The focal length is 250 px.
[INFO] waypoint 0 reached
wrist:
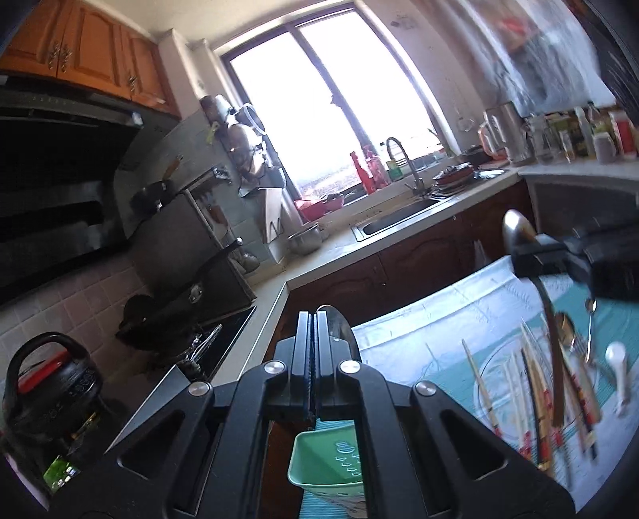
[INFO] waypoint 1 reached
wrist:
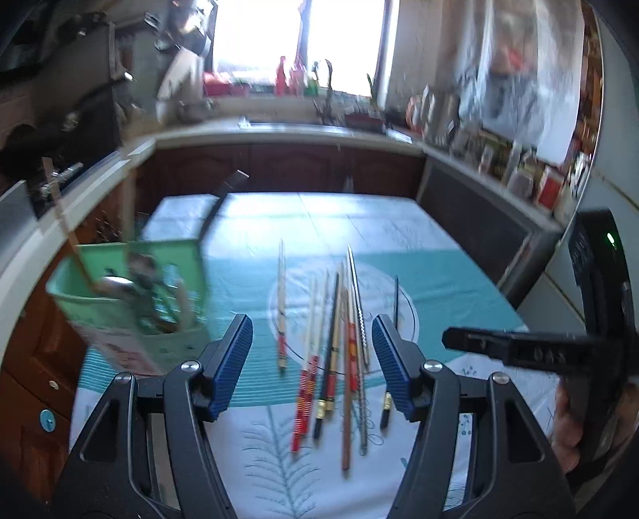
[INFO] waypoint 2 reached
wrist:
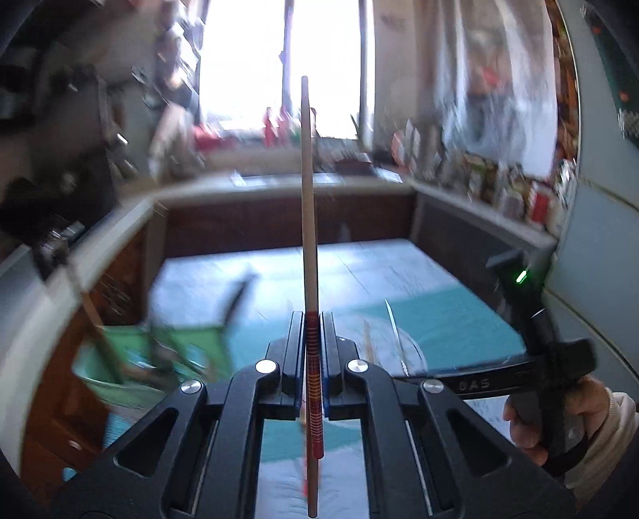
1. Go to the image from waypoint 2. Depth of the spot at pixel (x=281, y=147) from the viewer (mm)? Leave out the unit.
1345
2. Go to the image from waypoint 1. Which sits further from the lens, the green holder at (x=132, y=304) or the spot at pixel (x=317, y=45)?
spot at pixel (x=317, y=45)
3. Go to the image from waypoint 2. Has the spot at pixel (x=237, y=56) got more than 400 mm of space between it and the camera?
yep
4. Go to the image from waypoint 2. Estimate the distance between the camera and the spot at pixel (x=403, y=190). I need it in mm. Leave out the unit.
1074
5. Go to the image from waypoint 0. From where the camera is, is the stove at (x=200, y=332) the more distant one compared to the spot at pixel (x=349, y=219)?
nope
